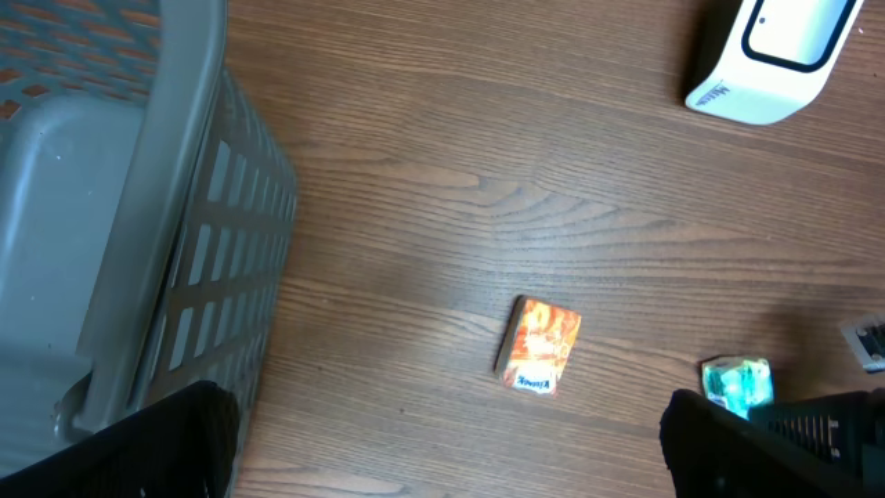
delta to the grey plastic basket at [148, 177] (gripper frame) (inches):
left by 3.0, up by 1.5 and forward by 1.6
